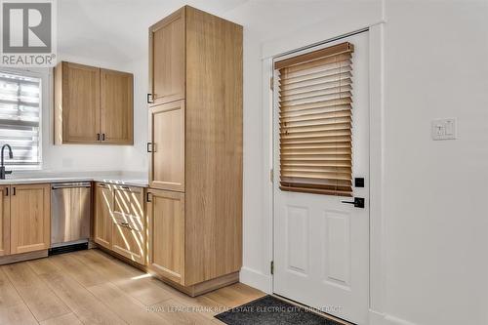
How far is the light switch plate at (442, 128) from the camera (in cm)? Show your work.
Edges: (431, 129), (456, 129)
Physical size ≈ 14.2 cm
Apparent size = 456 - 431 = 25 px
Focal length ≈ 330 px
Distance = focal length * physical size / apparent size = 330 * 14.2 / 25 = 187.4 cm
